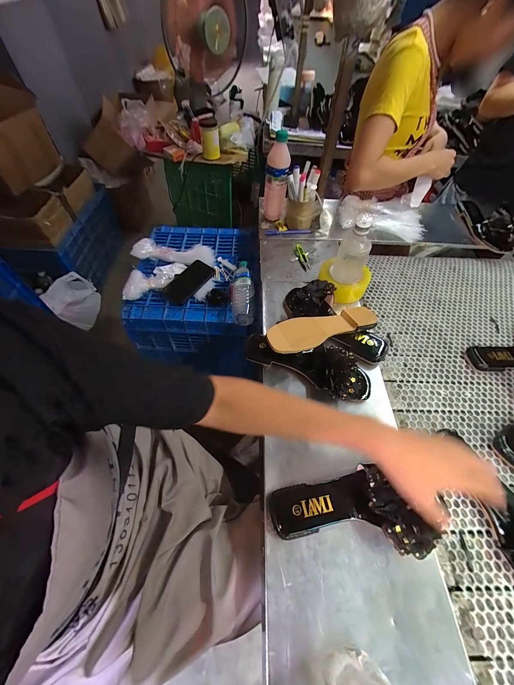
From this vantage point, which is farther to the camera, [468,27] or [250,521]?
[468,27]

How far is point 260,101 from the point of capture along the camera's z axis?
5.079ft

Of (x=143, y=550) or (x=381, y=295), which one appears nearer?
(x=143, y=550)

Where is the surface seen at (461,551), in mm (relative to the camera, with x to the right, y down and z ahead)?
(317, 324, 394)

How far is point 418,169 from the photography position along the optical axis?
2.356ft

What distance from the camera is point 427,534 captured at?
33.0 cm

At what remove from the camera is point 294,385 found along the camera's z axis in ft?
1.676

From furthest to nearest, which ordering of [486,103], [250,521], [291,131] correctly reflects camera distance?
[291,131], [486,103], [250,521]

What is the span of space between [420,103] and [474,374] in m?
0.718

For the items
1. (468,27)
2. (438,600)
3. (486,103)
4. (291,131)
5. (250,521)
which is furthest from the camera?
(291,131)

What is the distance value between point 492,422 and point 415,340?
216 mm

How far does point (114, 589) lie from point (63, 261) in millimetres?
1492

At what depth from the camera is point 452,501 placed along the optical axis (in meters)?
0.428

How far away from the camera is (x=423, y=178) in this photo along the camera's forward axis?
77.8cm

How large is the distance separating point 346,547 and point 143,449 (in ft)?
1.180

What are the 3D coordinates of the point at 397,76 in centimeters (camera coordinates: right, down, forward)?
(33.8, -63.9, 61.0)

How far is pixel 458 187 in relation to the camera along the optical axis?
0.993 meters

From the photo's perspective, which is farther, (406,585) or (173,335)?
(173,335)

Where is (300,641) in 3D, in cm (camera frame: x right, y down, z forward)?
(5.3, 37.2, 31.5)

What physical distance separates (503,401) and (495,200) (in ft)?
2.825

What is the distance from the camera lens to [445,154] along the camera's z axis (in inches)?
28.47

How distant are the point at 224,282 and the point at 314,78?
1.152 m

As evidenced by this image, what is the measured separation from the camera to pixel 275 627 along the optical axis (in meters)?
0.317
